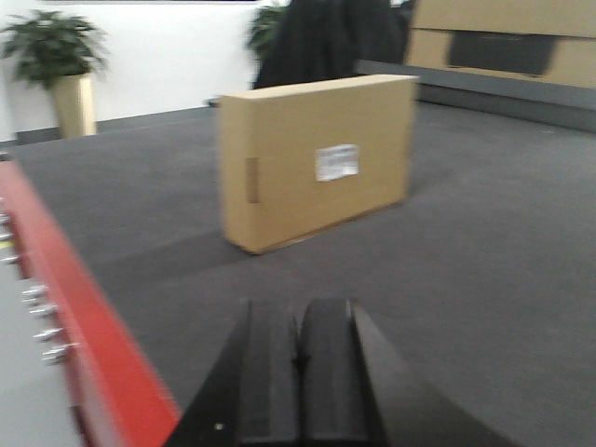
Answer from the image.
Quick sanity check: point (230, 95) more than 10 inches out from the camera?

yes

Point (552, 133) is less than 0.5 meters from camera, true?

no

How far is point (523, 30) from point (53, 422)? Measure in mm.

1134 millimeters

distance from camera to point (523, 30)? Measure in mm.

1042 millimeters

